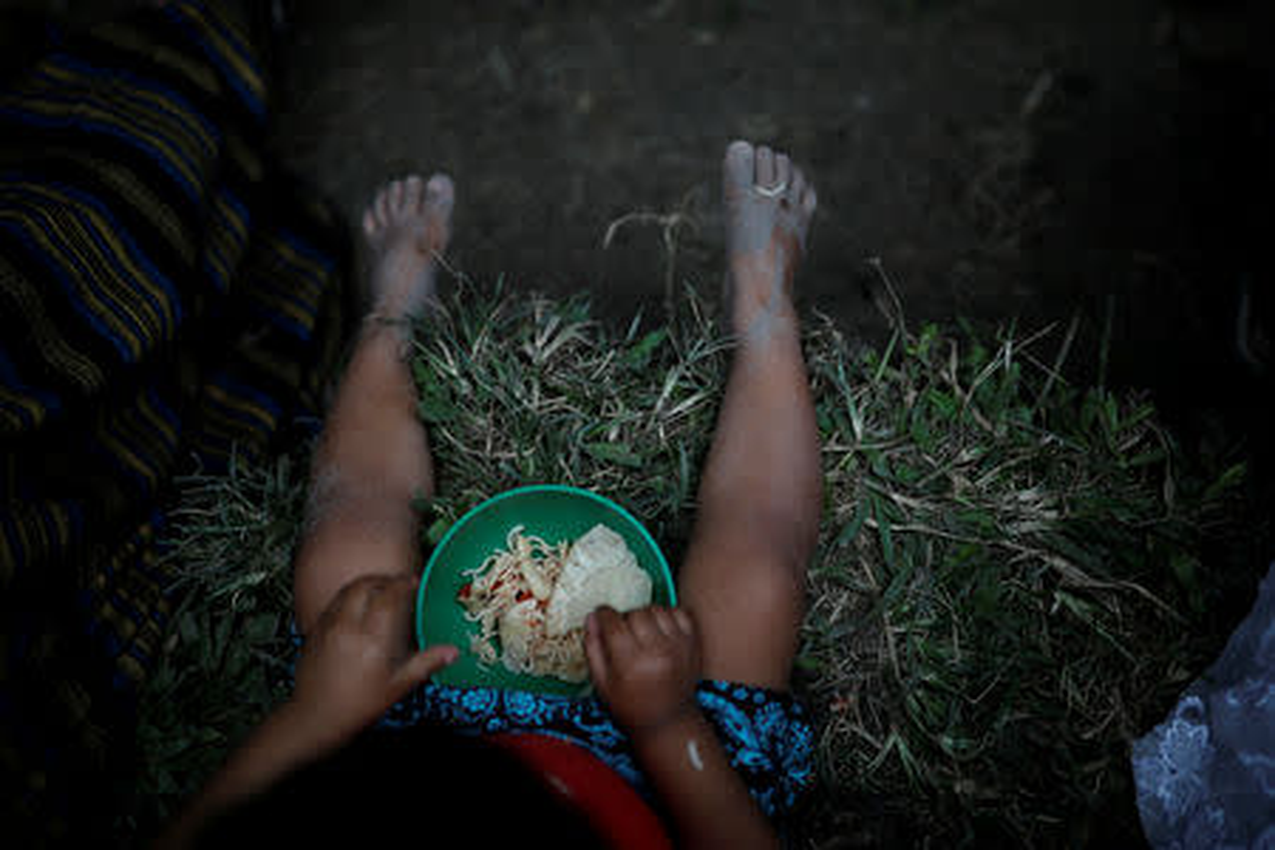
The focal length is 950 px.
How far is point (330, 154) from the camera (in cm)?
87.4
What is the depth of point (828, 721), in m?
0.68
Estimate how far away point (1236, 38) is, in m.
0.84
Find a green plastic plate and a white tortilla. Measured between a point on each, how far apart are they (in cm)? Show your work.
Green plastic plate: pixel (488, 539), depth ≈ 64.7 cm
White tortilla: pixel (596, 582), depth ≈ 59.5 cm
Offset in the image plane ≈ 7.8 cm
Depth offset = 64.7 - 59.5 = 5.2 cm
Total distance = sqrt(offset in the image plane^2 + depth offset^2) = sqrt(7.8^2 + 5.2^2) = 9.4 cm
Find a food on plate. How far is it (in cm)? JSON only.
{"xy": [551, 599], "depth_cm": 61.0}
